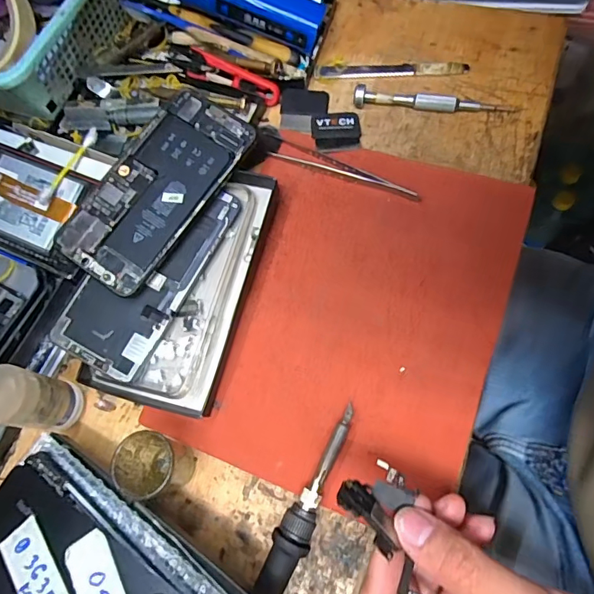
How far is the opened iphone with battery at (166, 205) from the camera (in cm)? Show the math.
Opposite edges: (222, 109), (90, 275)
Physical span parallel to the image plane ≈ 15.5 cm
Span in the image = √((222 − 90)² + (275 − 109)²) = 212 px
Focal length ≈ 460 px
Depth = focal length × physical span / span in the image = 460 × 15.5 / 212 = 33.6 cm
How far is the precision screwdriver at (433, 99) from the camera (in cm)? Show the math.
Opposite edges: (352, 99), (515, 109)
Physical span parallel to the image plane ≈ 13.2 cm
Span in the image = √((515 − 352)² + (109 − 99)²) = 163 px
Depth = focal length × physical span / span in the image = 460 × 13.2 / 163 = 37.3 cm
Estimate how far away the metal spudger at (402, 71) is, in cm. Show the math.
Opposite edges: (315, 71), (469, 70)
Physical span parallel to the image plane ≈ 13.3 cm
Span in the image = √((469 − 315)² + (71 − 70)²) = 154 px
Depth = focal length × physical span / span in the image = 460 × 13.3 / 154 = 39.7 cm
